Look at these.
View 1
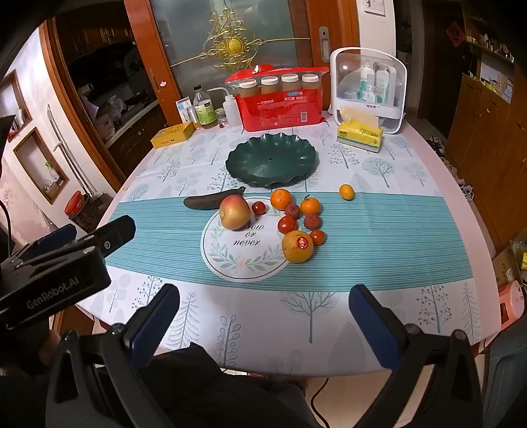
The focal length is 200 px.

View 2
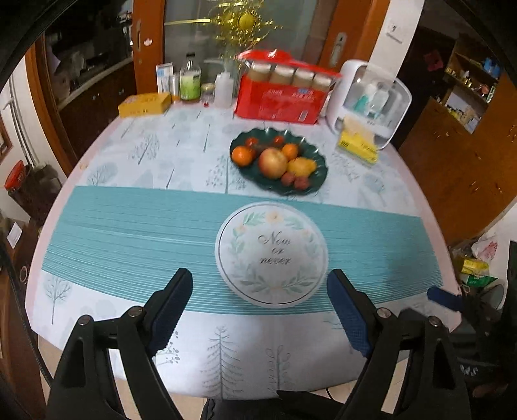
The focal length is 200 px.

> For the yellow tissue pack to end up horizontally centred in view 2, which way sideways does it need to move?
right
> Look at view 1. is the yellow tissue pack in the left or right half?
right
